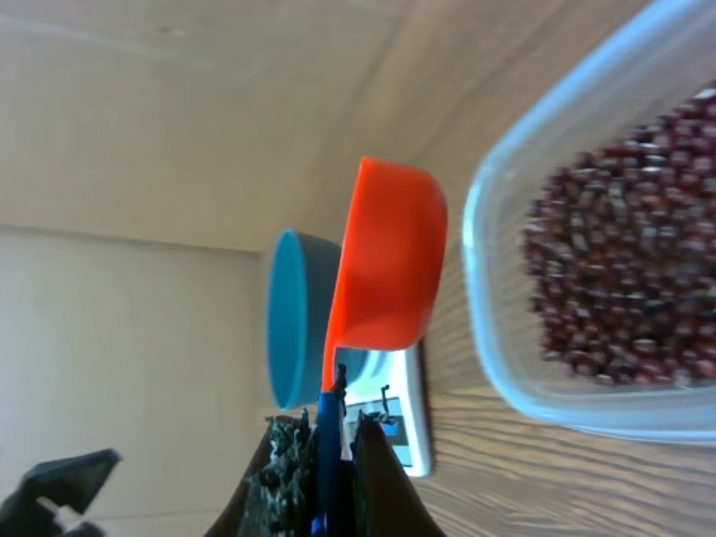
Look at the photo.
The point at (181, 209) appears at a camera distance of 95.8 centimetres.
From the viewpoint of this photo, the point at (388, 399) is 41.6 centimetres away.
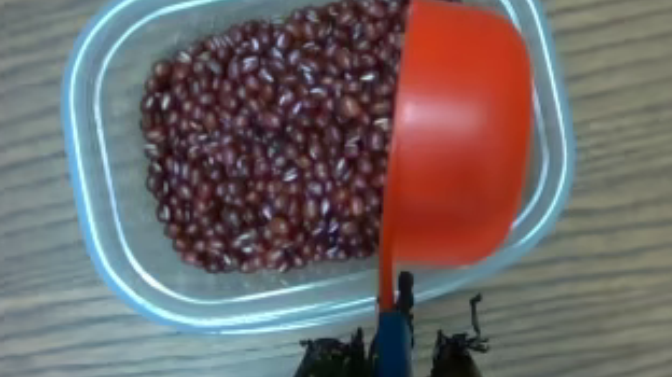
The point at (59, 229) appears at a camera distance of 29.8 centimetres.
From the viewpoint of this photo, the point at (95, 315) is 29.7 centimetres away.
